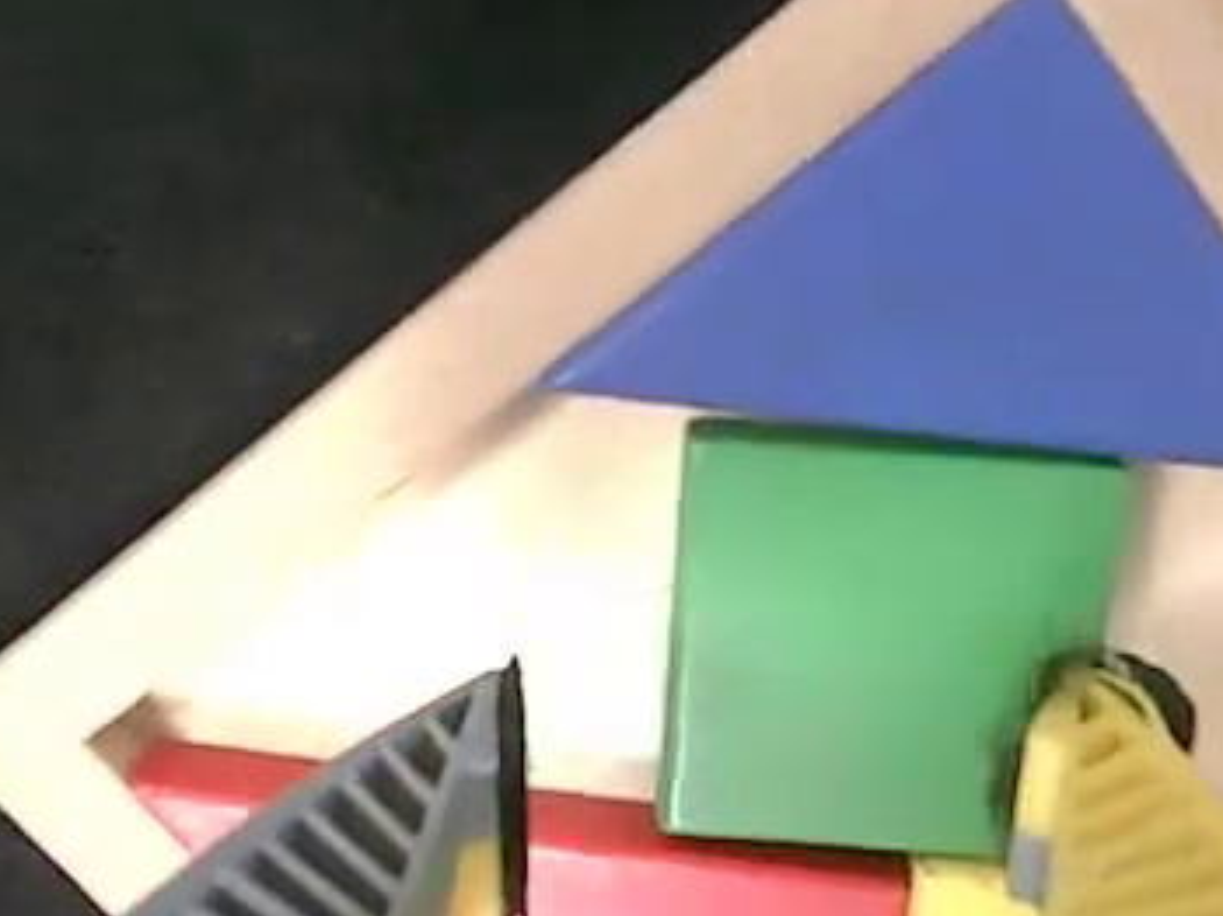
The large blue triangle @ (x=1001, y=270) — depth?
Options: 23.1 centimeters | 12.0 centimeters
12.0 centimeters

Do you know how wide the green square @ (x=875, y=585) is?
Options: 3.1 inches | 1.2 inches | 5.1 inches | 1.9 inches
1.2 inches

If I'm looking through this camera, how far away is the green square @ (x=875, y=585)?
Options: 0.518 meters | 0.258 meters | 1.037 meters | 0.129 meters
0.129 meters

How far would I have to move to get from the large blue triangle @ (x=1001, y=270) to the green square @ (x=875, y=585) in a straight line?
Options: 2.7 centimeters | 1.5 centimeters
2.7 centimeters

